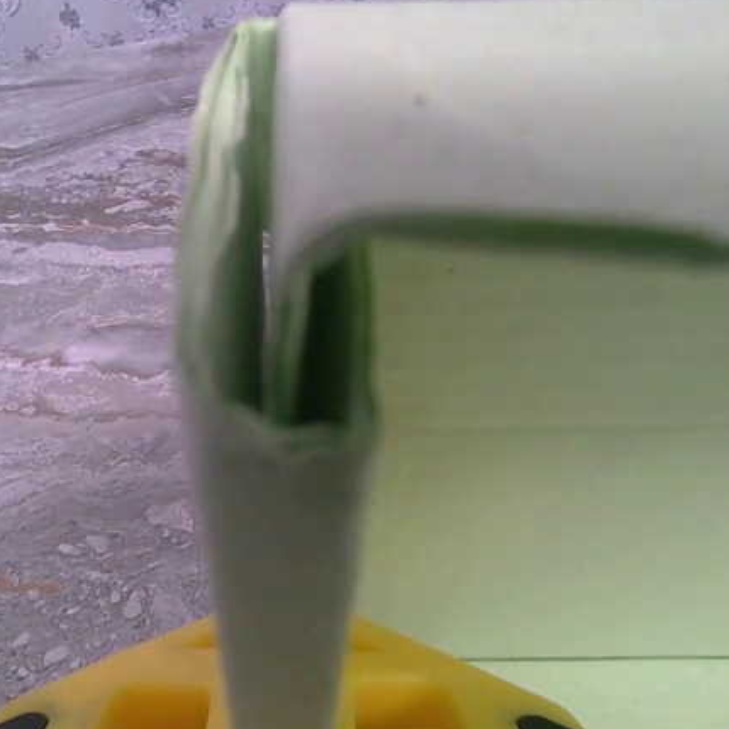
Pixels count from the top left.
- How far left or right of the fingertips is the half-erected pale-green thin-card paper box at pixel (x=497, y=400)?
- 0.9 inches to the right.
